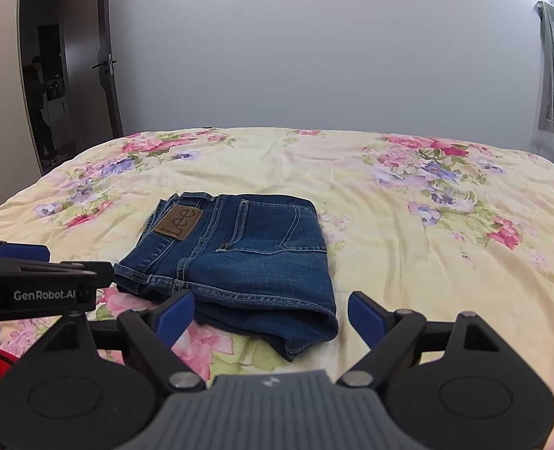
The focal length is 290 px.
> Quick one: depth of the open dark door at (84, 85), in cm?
193.0 cm
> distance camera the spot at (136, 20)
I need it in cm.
174.8 cm
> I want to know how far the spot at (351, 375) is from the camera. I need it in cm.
5.8 cm
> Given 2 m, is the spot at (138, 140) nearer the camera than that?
yep
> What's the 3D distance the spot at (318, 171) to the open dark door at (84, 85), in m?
2.430 m
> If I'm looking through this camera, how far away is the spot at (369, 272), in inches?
14.7 in
